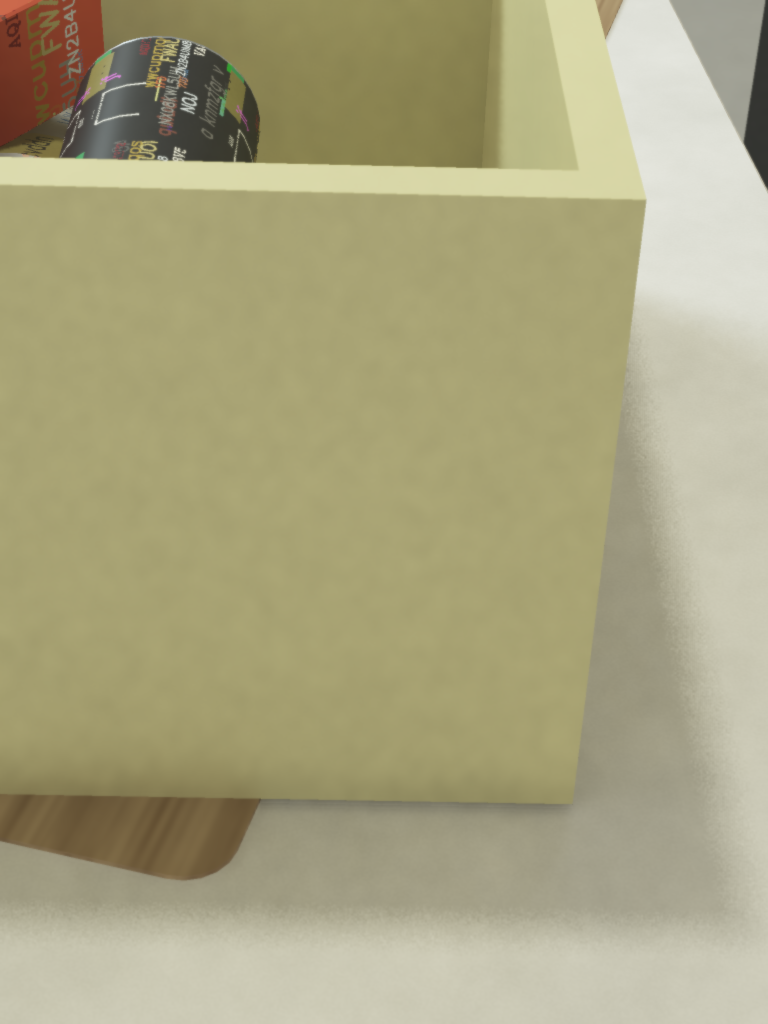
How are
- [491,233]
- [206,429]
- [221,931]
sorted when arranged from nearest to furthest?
[491,233]
[206,429]
[221,931]

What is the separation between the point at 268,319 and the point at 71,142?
0.130 meters

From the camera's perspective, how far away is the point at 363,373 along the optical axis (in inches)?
15.35

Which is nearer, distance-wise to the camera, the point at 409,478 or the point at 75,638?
the point at 409,478

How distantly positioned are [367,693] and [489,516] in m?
0.060

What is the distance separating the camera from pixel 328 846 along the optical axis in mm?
454

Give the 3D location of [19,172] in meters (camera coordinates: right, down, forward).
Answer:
(-0.073, -0.068, 0.368)

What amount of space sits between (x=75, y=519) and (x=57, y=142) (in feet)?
0.582

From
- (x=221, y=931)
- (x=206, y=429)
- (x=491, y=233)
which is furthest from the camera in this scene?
(x=221, y=931)

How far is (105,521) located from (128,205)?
0.080 m

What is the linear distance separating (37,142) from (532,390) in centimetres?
21.8

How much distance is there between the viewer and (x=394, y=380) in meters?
0.391

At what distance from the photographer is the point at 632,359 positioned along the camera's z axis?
0.646 meters

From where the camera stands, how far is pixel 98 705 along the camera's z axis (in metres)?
0.446

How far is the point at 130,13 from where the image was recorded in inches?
25.20

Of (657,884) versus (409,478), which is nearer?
(409,478)

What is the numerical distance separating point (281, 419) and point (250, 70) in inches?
11.47

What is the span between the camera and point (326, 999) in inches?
16.39

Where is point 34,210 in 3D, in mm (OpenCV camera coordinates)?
(-70, -61, 367)

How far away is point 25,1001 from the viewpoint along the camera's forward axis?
16.29 inches

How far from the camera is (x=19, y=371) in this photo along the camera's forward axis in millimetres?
390

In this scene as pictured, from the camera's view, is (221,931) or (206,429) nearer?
(206,429)

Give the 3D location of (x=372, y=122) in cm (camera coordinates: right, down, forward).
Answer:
(-0.4, -14.2, 66.4)
